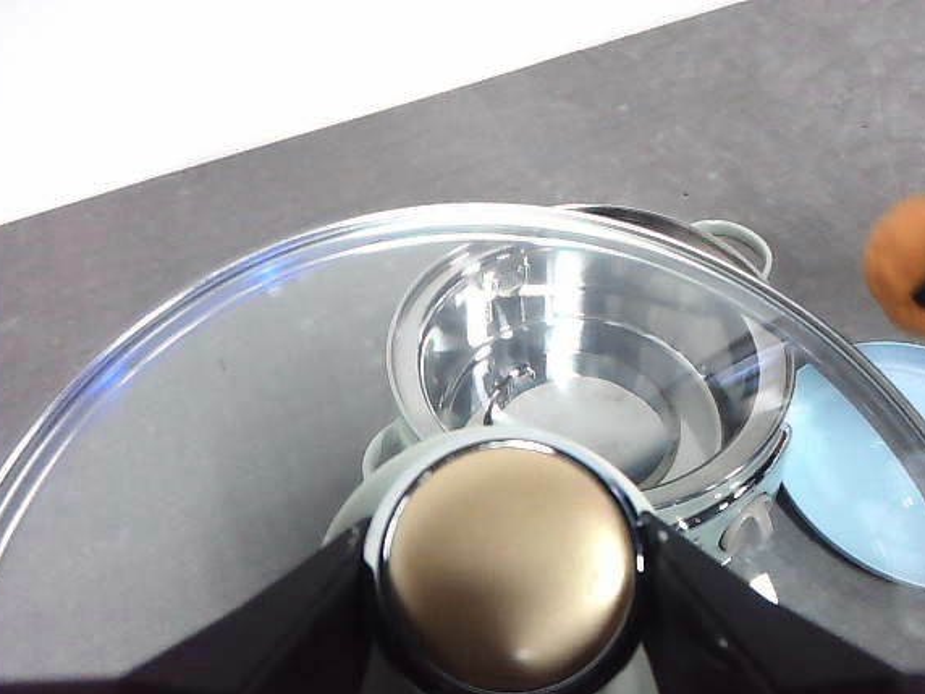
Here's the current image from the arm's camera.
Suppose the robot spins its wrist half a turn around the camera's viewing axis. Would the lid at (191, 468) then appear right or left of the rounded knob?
right
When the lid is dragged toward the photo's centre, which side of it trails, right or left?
left
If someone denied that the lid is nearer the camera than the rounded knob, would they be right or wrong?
right
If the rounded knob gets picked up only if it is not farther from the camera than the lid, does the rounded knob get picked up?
yes
